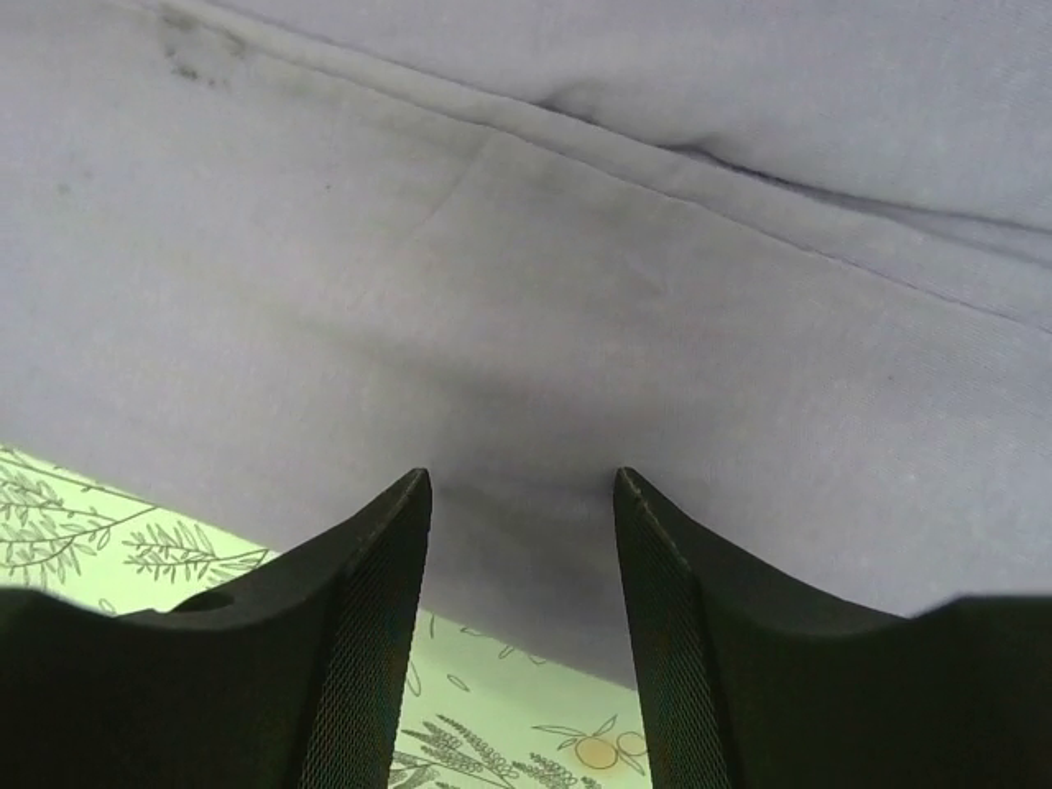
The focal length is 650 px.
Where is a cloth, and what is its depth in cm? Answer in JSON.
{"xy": [308, 270], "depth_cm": 15.3}
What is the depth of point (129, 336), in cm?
16.8
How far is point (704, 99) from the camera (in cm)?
12.6
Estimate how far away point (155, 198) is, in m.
0.155
